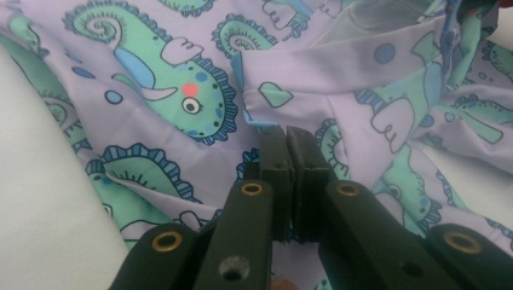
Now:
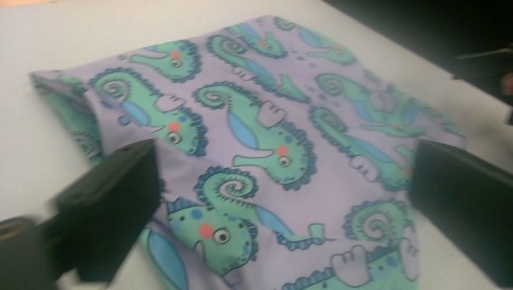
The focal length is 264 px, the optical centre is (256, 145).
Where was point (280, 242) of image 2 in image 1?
hidden
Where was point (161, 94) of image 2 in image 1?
[169, 38]
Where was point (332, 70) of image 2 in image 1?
out of view
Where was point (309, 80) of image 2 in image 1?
hidden
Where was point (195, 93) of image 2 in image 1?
[217, 35]
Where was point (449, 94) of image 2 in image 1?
out of view
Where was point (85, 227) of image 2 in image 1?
on the gripper
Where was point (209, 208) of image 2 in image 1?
hidden
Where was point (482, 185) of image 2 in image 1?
on the gripper
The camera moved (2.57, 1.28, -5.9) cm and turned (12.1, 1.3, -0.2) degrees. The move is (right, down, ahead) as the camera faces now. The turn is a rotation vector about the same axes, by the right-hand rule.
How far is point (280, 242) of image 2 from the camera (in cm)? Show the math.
Match in image 1: hidden, so can't triangulate
Estimated depth ~ 16.7 cm
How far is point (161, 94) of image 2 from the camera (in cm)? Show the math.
Match in image 1: (169, 38)
Lens distortion: small
With the camera's turn undone = (169, 38) rotated by (-12.1, -1.3, 0.2) degrees = (168, 98)
Disparity in x = 168 - 161 = 7 px, too small to triangulate
Estimated depth ~ 22.0 cm
